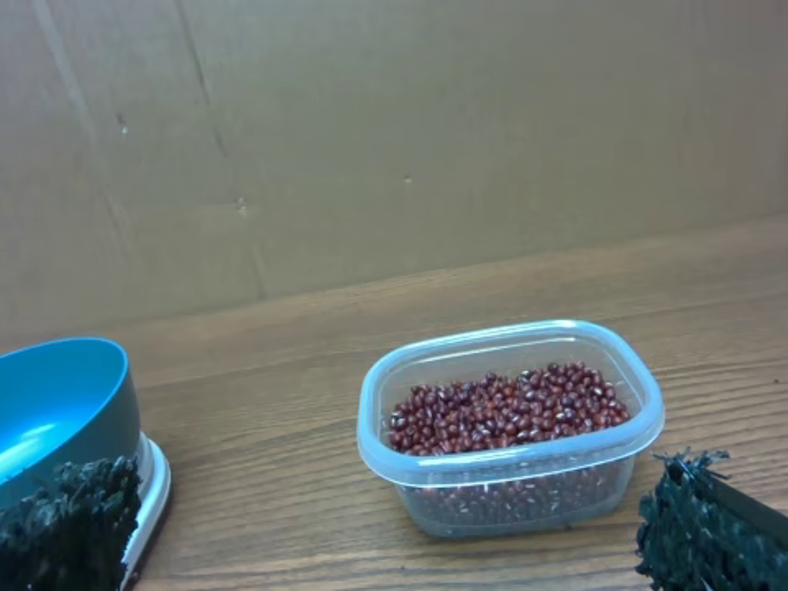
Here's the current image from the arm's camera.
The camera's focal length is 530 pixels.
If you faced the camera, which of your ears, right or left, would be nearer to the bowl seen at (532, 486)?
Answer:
Left
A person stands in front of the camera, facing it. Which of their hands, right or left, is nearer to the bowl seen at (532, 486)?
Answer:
Left
